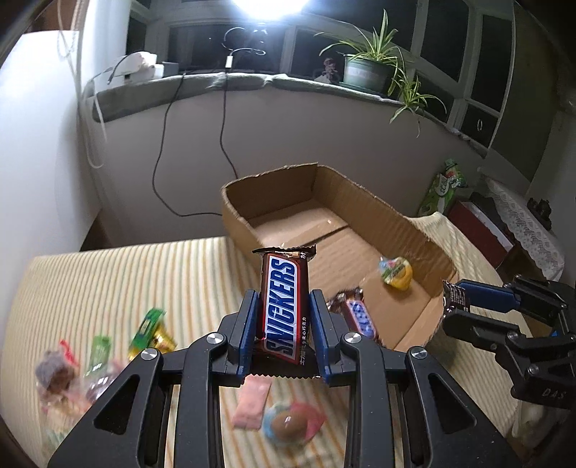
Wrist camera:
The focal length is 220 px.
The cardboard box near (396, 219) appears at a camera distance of 25.7 centimetres.
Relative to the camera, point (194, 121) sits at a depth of 41.4 centimetres.
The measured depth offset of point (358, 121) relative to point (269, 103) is 8.3 centimetres.
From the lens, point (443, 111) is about 130.7 centimetres away.
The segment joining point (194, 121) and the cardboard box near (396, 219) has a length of 44.7 centimetres.
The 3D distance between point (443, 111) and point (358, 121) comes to 163.4 centimetres.
